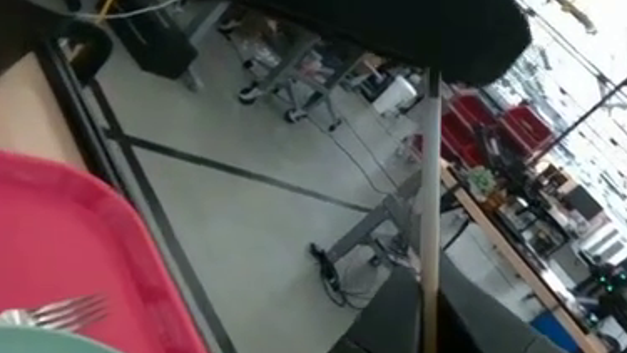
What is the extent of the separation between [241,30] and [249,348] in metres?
2.97

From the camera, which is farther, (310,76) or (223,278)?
(310,76)

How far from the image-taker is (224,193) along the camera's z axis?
2.70m

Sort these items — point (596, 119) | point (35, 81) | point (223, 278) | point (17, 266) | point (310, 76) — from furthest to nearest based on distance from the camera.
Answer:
point (310, 76) → point (596, 119) → point (223, 278) → point (35, 81) → point (17, 266)

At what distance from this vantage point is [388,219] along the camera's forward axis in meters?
2.85

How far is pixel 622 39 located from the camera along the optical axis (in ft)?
12.11

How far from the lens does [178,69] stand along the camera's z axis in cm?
317.3

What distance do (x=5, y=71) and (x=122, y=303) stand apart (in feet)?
0.84

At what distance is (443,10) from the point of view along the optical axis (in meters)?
0.07

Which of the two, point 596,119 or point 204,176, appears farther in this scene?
point 596,119

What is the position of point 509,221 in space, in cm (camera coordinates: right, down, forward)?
(93.8, 21.5, 248.7)

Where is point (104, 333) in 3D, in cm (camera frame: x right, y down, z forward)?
(-14.9, 11.3, 39.6)

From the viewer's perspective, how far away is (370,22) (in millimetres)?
73

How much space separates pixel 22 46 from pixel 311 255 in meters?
2.47

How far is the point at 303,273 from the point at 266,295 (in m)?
0.40

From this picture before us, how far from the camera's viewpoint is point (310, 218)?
3221mm

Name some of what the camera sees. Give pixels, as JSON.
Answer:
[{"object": "fork", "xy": [10, 317]}]

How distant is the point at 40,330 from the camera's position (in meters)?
0.32
